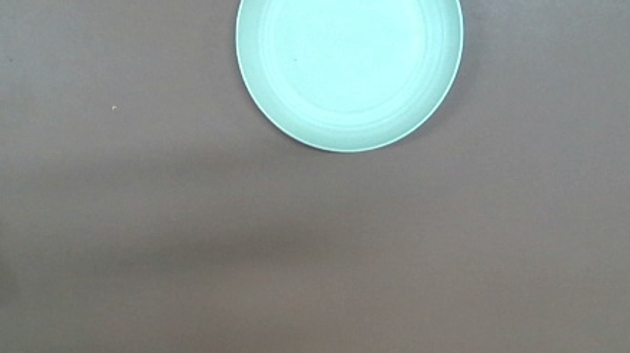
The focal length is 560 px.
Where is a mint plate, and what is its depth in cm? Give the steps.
Location: (348, 35)
Endpoints: (235, 35), (463, 35)
Span in the image = 463 - 235 = 228 px
True span ≈ 22.8 cm
Distance from the camera = focal length × true span / span in the image = 560 × 22.8 / 228 = 56.0 cm
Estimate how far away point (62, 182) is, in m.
0.638
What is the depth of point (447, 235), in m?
0.606
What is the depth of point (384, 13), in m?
0.565
